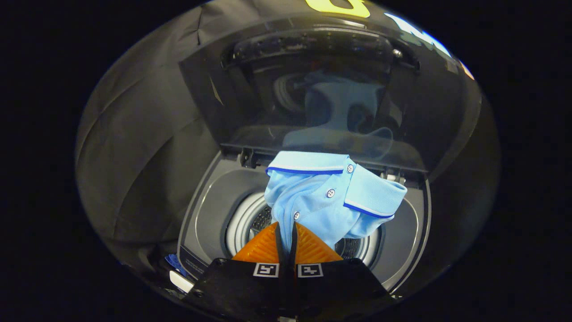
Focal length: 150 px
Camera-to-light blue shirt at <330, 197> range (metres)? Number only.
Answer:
0.136
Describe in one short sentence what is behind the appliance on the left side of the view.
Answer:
There is a dark, fabric-like surface with visible folds or seams.
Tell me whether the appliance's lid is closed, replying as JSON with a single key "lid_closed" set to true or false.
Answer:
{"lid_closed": false}
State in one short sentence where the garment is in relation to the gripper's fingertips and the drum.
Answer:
The garment is held at the gripper's orange fingertips, over the opening of the drum.
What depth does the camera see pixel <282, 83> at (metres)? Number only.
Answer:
0.125
